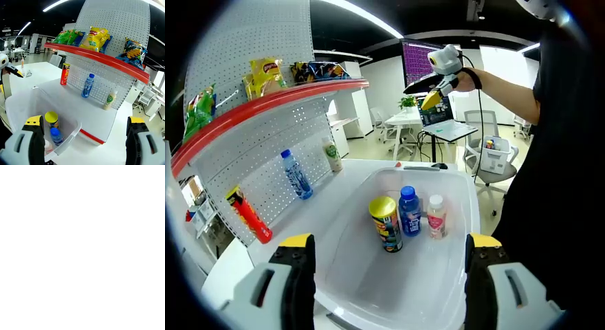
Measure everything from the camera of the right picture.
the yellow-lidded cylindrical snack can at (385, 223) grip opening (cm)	6.0
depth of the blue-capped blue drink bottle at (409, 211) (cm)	39.7
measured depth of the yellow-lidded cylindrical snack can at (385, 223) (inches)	13.5
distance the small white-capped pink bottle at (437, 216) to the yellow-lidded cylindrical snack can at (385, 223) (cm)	14.7
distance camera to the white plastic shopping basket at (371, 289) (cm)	31.6
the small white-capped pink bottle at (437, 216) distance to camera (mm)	378
